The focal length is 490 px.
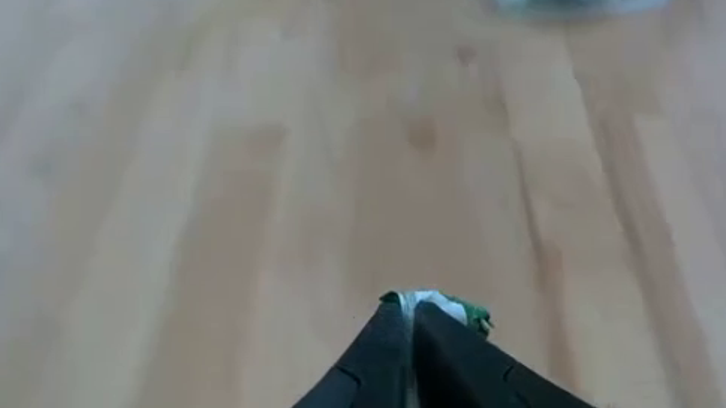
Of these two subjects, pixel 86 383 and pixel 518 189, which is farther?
pixel 518 189

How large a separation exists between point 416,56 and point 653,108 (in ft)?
0.529

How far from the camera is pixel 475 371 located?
0.071 meters

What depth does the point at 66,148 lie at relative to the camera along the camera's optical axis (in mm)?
322

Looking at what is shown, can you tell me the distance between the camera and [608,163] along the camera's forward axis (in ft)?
0.951

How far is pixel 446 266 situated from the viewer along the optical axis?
253 millimetres

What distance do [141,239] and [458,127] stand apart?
20.4 cm

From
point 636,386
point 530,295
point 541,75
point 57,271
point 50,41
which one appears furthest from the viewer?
point 50,41

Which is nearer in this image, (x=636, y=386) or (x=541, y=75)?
(x=636, y=386)

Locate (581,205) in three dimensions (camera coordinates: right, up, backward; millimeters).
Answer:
(123, -1, -273)

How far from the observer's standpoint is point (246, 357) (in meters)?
0.228

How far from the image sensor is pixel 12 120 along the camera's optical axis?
0.342 m

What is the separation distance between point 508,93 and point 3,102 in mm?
362

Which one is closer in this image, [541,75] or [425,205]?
[425,205]

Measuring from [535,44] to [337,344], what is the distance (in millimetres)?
266

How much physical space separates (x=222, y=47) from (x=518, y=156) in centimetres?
23.8

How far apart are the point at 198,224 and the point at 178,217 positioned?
0.046 feet

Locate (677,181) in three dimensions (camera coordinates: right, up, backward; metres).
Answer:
(0.181, 0.013, -0.279)

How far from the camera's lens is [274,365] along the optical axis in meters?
0.226

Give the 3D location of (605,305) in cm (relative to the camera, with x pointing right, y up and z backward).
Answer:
(11.9, -5.0, -23.5)

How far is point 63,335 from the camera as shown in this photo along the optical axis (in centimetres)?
24.0

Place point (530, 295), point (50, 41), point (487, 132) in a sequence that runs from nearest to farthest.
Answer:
point (530, 295) → point (487, 132) → point (50, 41)

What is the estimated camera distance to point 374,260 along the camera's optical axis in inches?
10.13
